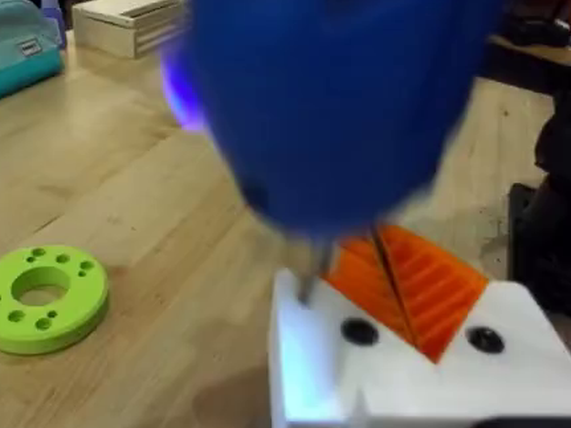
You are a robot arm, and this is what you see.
### how far away is the spot at pixel (155,313) from the camera in this shot
Measure in m.
0.352 m

### Estimate the distance from the camera to the spot at pixel (184,387). Measure in m.
0.309 m

### What distance separates the spot at pixel (101,403) from the spot at pixel (184,387)? Measure in m.
0.052 m

### depth of the spot at pixel (172,239)
Measure in m.
0.419 m

### Could you check if the spot at pixel (101,403) is closer to the camera than 0.12 m? (Y/N)
N

### From this vantage point, how far off is the spot at pixel (32,56)? Measure in m.
0.598 m

